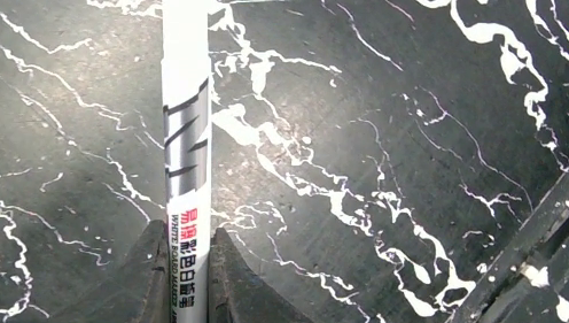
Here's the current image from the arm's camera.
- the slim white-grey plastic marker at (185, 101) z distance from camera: 92 mm
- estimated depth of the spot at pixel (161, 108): 253 mm
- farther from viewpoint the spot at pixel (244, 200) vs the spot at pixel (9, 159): the spot at pixel (244, 200)
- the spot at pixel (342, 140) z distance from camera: 292 mm
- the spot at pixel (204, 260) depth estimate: 113 mm
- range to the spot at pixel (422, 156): 312 mm
